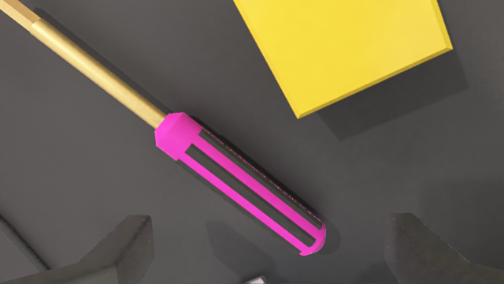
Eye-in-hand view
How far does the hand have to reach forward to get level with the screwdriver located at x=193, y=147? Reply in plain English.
Measured along the approach axis, the fingertips are short of the screwdriver located at x=193, y=147 by 0.6 cm.
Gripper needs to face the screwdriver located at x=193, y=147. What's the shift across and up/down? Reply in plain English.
To point right at the screwdriver located at x=193, y=147, I need to shift 2.1 cm left and 2.4 cm up.
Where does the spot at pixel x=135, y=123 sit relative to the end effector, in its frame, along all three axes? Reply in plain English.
Seen from the gripper's frame, the fingertips reach the spot at pixel x=135, y=123 by moving 4.2 cm left, 2.8 cm up and 2.0 cm forward.
